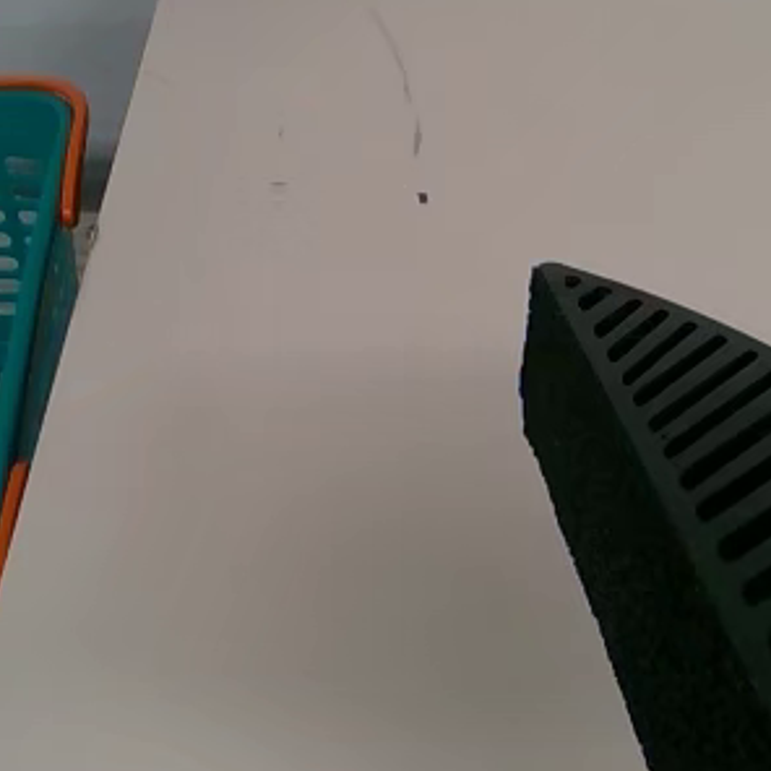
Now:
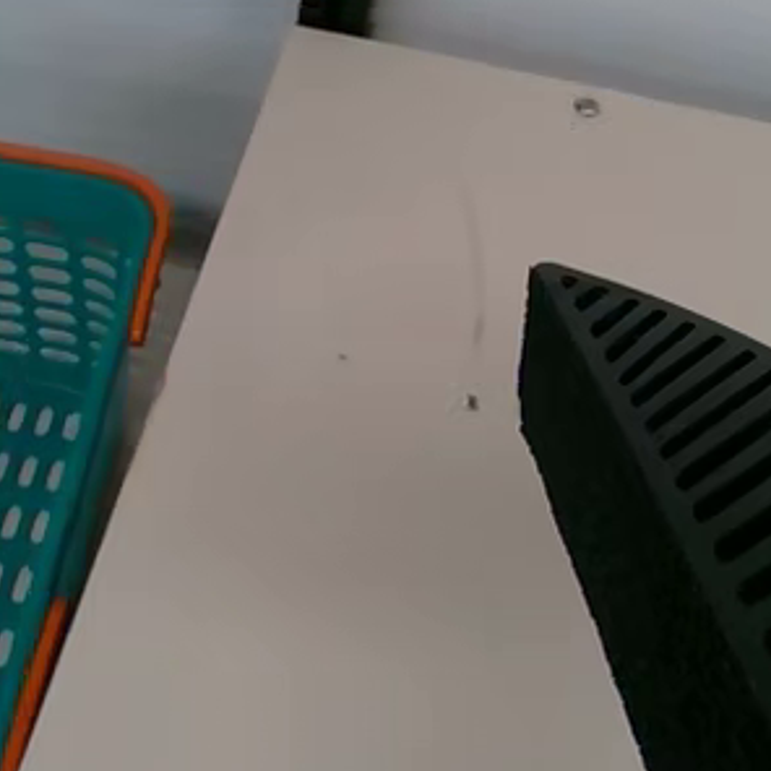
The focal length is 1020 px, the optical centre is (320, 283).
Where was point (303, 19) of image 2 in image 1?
out of view
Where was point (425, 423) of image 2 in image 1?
[378, 228]
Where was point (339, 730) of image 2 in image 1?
[334, 523]
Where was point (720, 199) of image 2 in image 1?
out of view
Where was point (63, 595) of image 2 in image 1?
[24, 464]
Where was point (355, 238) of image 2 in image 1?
[278, 78]
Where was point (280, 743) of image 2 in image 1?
[272, 546]
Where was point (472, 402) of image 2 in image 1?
[424, 202]
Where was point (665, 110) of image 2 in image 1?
out of view
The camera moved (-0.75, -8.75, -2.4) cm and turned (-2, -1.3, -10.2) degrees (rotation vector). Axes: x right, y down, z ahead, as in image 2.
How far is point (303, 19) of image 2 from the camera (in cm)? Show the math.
Match in image 1: out of view, so can't triangulate
Estimated depth ≈ 58.1 cm
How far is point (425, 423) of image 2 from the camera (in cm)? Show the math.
Match in image 1: (378, 228)
Lens distortion: small
Without the rotation = (378, 228) rotated by (2, 1.3, 10.2) degrees = (413, 206)
Disparity in y = 206 - 423 = -217 px
Pixels from centre = 206 - 283 = -77 px
Depth = (focal length · move down - pixels from centre · move ahead) / disparity = (1020 · (-8.75) - (-77) · (-2.4)) / (-217) = (-8925 - 184.8) / (-217) = -9109.8 / (-217) = 42.0 cm
